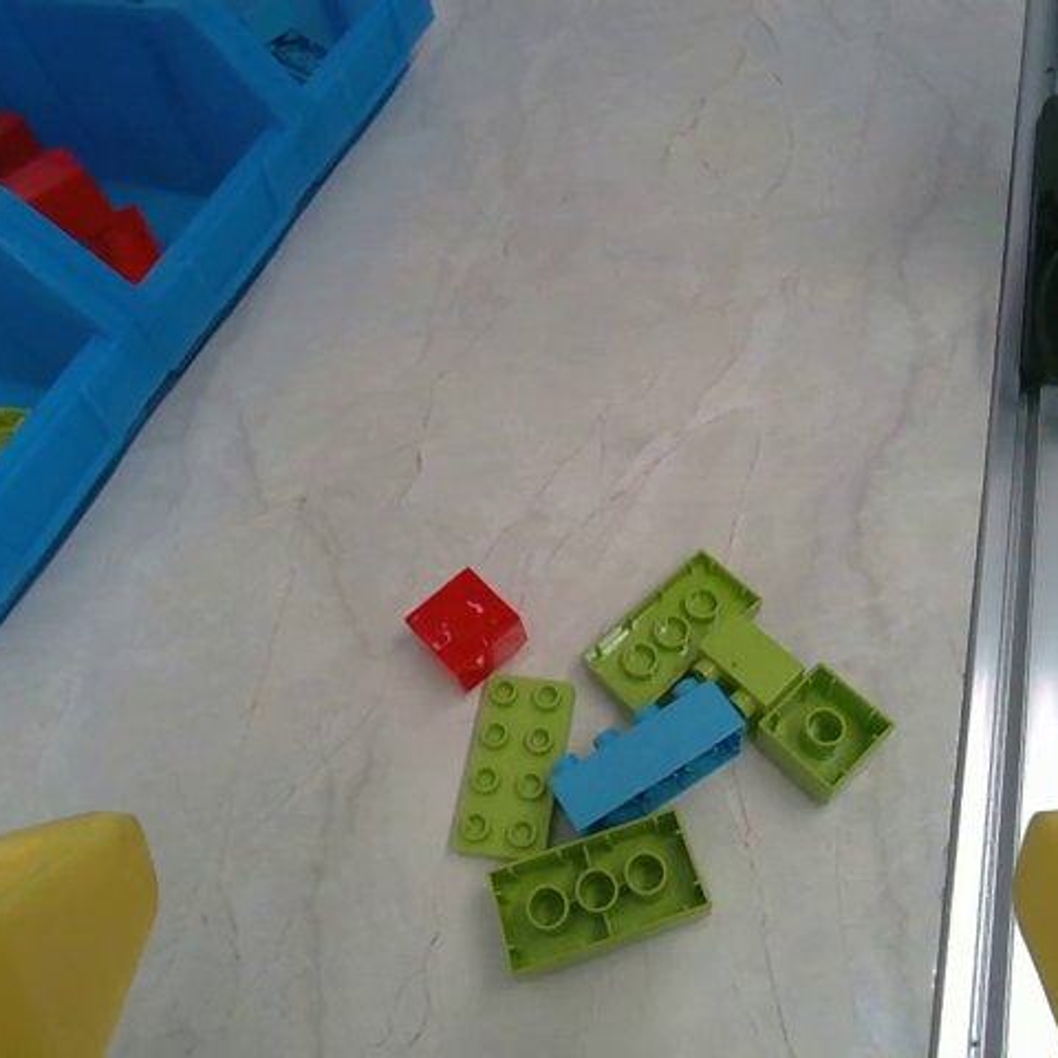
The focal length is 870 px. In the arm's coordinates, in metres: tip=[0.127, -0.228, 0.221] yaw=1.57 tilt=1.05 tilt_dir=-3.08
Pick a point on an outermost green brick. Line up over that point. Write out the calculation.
Outermost green brick: at (596, 893)
Where the gripper would land: (659, 1020)
Gap right in the image: about -0.018 m
Gap up in the image: about 0.034 m
Image right, in the arm's axes = (cos(yaw), sin(yaw)) = (cos(1.57), sin(1.57)) = (0.001, 1.000)
Image up, in the arm's axes = (-sin(yaw), cos(yaw)) = (-1.000, 0.001)
Move = gap right * image right + gap up * image up = -0.018 * (0.001, 1.000) + 0.034 * (-1.000, 0.001) = (-0.034, -0.018) m
Goal = tip + move = (0.127, -0.228) + (-0.034, -0.018) = (0.093, -0.246) m
Distance to move = sqrt((-0.034)^2 + (-0.018)^2) = 0.038 m
Lined up before moving (within 0.02 m)? 0.038 >= 0.02, so no
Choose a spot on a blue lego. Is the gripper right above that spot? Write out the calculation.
Blue lego: at (640, 765)
Where the gripper would land: (659, 1020)
Gap right in the image: about -0.001 m
Gap up in the image: about 0.069 m
Image right, in the arm's axes = (cos(yaw), sin(yaw)) = (cos(1.57), sin(1.57)) = (0.001, 1.000)
Image up, in the arm's axes = (-sin(yaw), cos(yaw)) = (-1.000, 0.001)
Move = gap right * image right + gap up * image up = -0.001 * (0.001, 1.000) + 0.069 * (-1.000, 0.001) = (-0.069, -0.001) m
Goal = tip + move = (0.127, -0.228) + (-0.069, -0.001) = (0.058, -0.229) m
Distance to move = sqrt((-0.069)^2 + (-0.001)^2) = 0.069 m
Lined up (within 0.02 m)? 0.069 >= 0.02, so no
